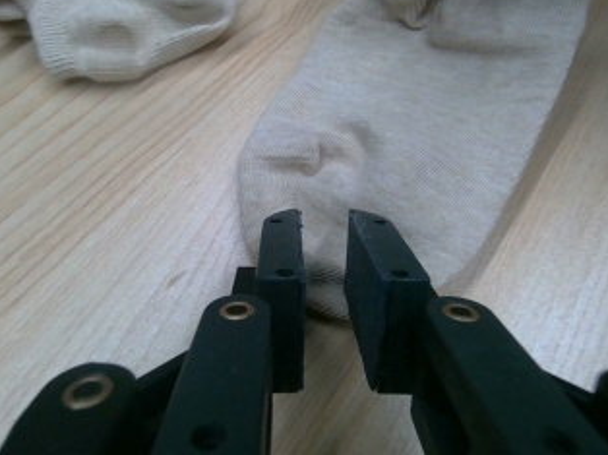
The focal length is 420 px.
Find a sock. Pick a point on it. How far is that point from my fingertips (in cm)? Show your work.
Where the fingertips would meet: pixel (318, 250), depth ≈ 11.4 cm
Sock: pixel (395, 134), depth ≈ 11.9 cm
Ahead = object depth - fingertip depth = 11.9 - 11.4 = 0.5 cm
Right of the fingertips ≈ 2.2 cm
Down from the fingertips ≈ -3.2 cm
Total distance = √(ahead² + right² + down²) = √(0.5² + 2.2² + (-3.2)²) = 3.9 cm
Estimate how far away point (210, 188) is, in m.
0.129
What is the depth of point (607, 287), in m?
0.111
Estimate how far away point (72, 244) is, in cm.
12.2
